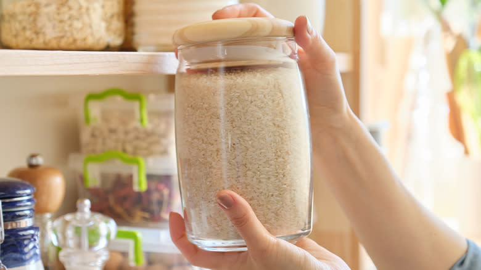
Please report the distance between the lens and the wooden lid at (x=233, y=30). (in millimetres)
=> 690
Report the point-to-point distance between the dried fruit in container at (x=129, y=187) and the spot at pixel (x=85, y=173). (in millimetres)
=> 60
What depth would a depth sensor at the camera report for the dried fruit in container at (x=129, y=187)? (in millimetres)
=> 1066
